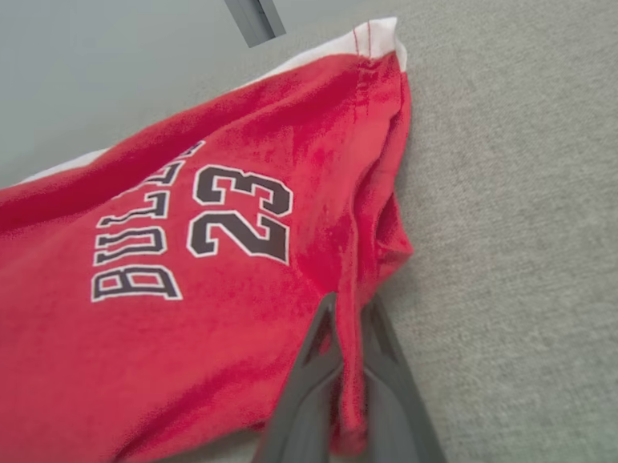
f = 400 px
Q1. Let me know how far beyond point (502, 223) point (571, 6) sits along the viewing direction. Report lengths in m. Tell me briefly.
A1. The gap is 0.066 m.

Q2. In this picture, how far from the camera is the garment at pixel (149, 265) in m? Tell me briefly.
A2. Looks like 0.121 m.

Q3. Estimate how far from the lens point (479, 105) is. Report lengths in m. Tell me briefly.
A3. I'd estimate 0.141 m.

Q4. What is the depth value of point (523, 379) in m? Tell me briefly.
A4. That's 0.074 m.

